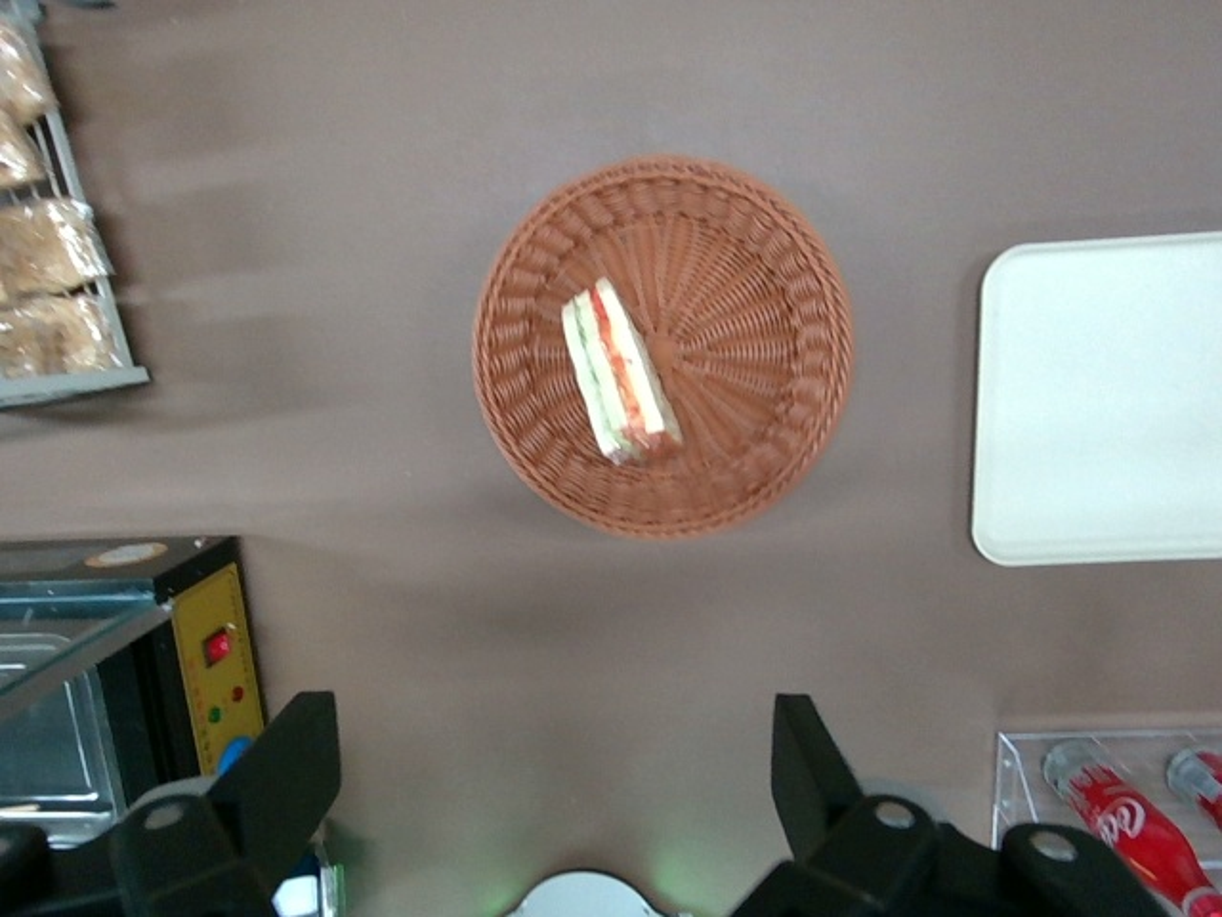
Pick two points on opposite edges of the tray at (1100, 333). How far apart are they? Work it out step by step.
Actual span ≈ 26.7 cm
Opposite edges: (1096, 241), (1096, 560)
Span in pixels = 560 − 241 = 319 px
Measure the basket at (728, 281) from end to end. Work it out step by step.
Actual span ≈ 29.1 cm
Opposite edges: (662, 157), (662, 537)
Span in pixels = 537 − 157 = 380 px
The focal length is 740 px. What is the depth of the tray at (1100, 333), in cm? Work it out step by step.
Distance from the camera = focal length × actual span / span in pixels = 740 × 26.7 / 319 = 61.9 cm
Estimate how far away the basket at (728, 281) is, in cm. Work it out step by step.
Distance from the camera = focal length × actual span / span in pixels = 740 × 29.1 / 380 = 56.7 cm
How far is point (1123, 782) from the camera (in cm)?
62.2
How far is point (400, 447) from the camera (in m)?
0.660
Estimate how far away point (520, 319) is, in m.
0.603
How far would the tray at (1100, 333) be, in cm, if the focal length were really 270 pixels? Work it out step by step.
Distance from the camera = focal length × actual span / span in pixels = 270 × 26.7 / 319 = 22.6 cm
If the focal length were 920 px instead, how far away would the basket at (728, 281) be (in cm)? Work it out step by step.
Distance from the camera = focal length × actual span / span in pixels = 920 × 29.1 / 380 = 70.5 cm
